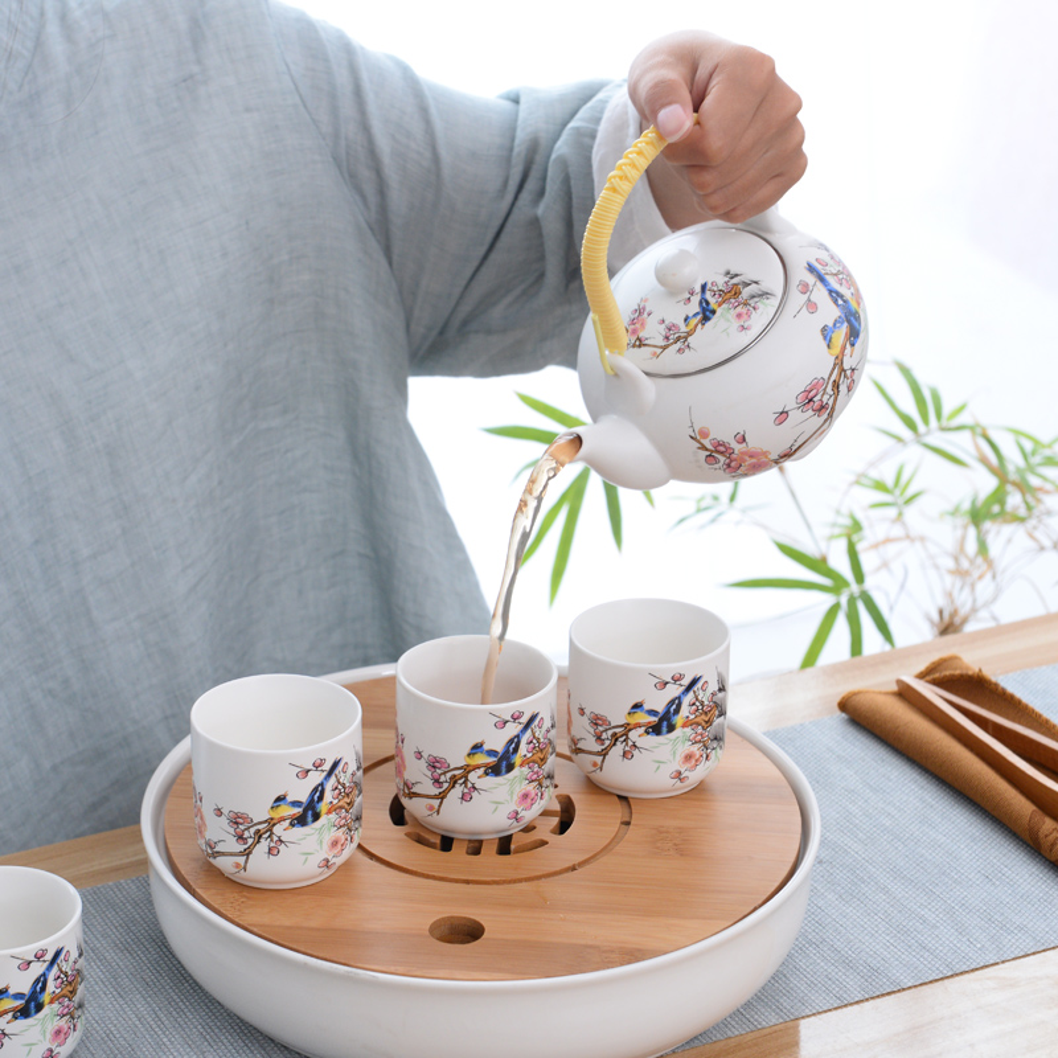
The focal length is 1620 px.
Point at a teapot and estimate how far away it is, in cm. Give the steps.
Position in the image: (710, 345)
Opposite edges: (573, 456), (832, 253)
Size in pixels = sqrt((832 - 573)^2 + (456 - 253)^2) = 329 px
Real size ≈ 14.1 cm
Distance from the camera = focal length * real size / size in pixels = 1620 * 14.1 / 329 = 69.4 cm
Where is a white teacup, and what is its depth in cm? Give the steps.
Position in the image: (278, 778)
Opposite edges: (275, 675), (278, 886)
Size in pixels = sqrt((278 - 275)^2 + (886 - 675)^2) = 211 px
Real size ≈ 8.4 cm
Distance from the camera = focal length * real size / size in pixels = 1620 * 8.4 / 211 = 64.5 cm
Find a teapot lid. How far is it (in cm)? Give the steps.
Position in the image: (700, 299)
Opposite edges: (628, 339), (779, 254)
Size in pixels = sqrt((779 - 628)^2 + (339 - 254)^2) = 173 px
Real size ≈ 7.3 cm
Distance from the camera = focal length * real size / size in pixels = 1620 * 7.3 / 173 = 68.4 cm
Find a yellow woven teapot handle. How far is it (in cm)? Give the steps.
Position in the image: (602, 244)
Opposite edges: (605, 370), (650, 127)
Size in pixels = sqrt((650 - 605)^2 + (370 - 127)^2) = 247 px
Real size ≈ 10.3 cm
Distance from the camera = focal length * real size / size in pixels = 1620 * 10.3 / 247 = 67.6 cm
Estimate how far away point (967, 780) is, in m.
0.802
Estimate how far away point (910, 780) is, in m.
0.826
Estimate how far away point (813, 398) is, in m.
0.701
